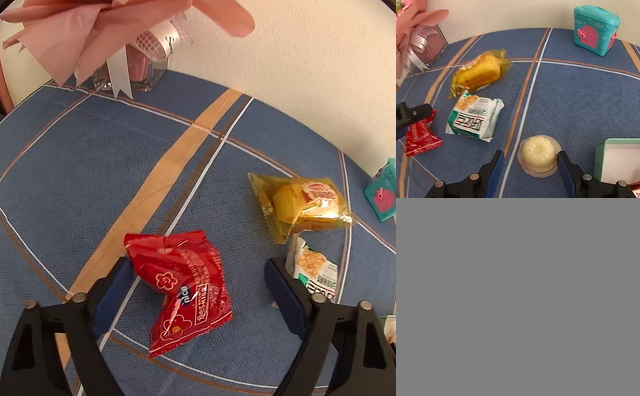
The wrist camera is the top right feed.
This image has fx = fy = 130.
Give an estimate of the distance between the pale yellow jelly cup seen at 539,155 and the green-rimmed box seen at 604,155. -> That's roughly 5.8 cm.
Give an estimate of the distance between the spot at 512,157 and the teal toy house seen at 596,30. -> That's roughly 23.5 cm.
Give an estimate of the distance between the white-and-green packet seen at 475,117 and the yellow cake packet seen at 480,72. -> That's roughly 7.0 cm.
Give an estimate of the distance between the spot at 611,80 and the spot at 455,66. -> That's roughly 32.0 cm.
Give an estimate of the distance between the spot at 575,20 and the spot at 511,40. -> That's roughly 15.1 cm.
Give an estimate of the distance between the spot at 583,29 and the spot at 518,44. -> That's roughly 13.8 cm.
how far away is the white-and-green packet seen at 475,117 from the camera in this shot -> Close to 14.0 cm.
